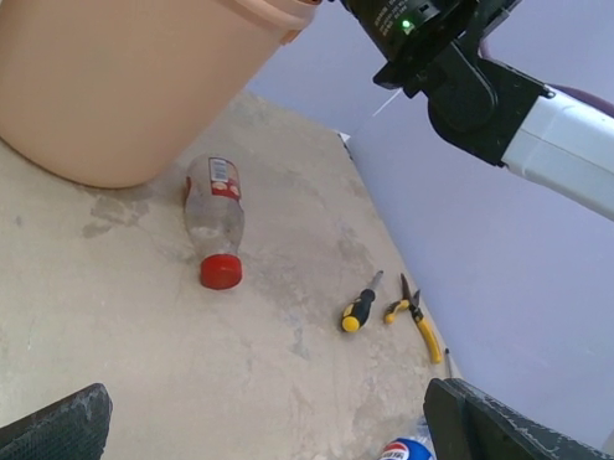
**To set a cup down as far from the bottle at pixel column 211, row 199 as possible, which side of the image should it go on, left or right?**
right

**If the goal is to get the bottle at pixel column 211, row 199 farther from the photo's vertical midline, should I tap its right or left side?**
right

